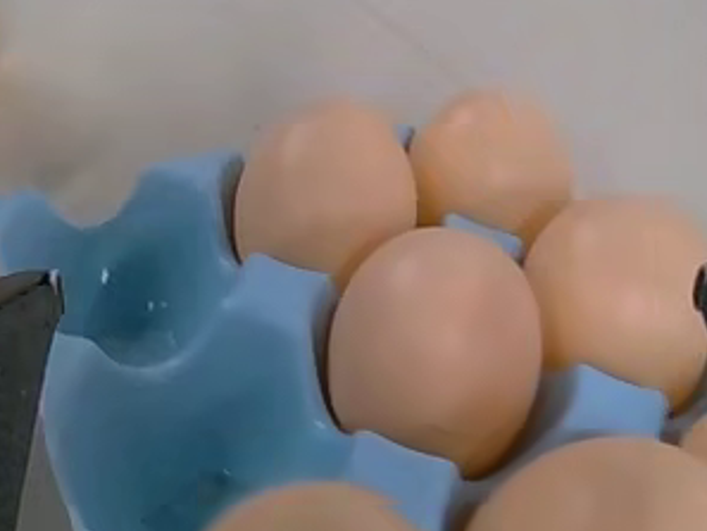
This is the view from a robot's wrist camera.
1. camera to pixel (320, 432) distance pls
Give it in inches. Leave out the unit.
6.4
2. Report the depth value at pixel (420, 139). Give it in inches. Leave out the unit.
8.3
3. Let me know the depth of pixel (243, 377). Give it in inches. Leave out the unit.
6.7
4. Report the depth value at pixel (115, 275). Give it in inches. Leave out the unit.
7.5
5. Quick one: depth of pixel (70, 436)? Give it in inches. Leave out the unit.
6.0
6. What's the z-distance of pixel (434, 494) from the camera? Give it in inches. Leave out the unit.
5.8
